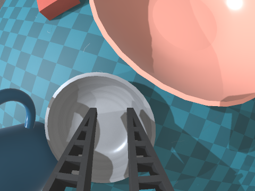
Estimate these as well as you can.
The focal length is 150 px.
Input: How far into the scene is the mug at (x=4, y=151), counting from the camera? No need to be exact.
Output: 7 centimeters
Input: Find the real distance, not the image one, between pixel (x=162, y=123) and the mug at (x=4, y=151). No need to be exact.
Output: 13 centimeters
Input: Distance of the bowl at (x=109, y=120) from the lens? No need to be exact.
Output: 13 centimeters
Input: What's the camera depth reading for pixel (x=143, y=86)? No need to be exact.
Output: 13 centimeters
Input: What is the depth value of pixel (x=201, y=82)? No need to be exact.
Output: 10 centimeters
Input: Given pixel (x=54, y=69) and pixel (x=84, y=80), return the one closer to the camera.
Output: pixel (x=84, y=80)
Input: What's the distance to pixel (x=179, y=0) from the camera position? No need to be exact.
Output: 13 centimeters
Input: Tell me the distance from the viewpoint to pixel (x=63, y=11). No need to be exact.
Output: 14 centimeters
